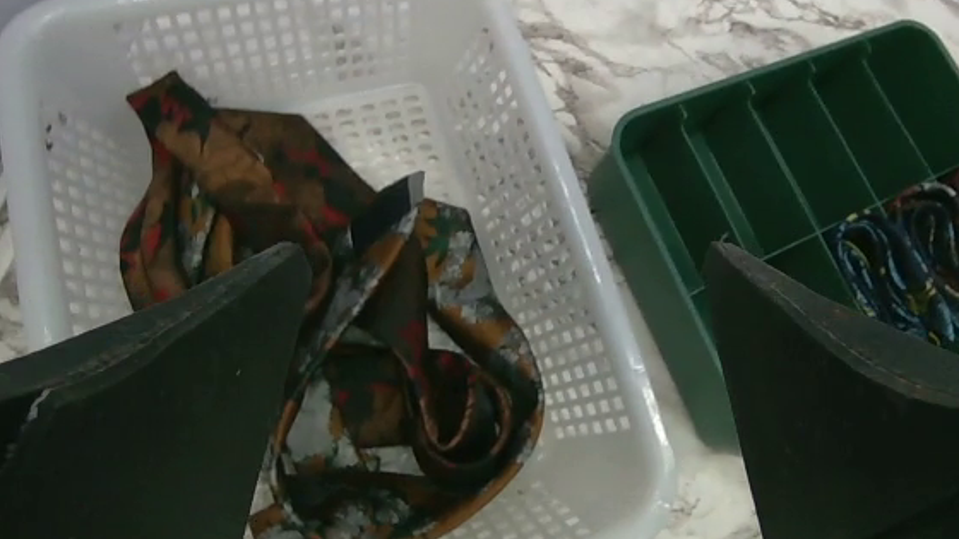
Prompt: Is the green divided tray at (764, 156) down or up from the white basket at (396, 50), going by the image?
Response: down

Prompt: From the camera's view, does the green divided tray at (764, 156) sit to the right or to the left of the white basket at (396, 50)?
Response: right

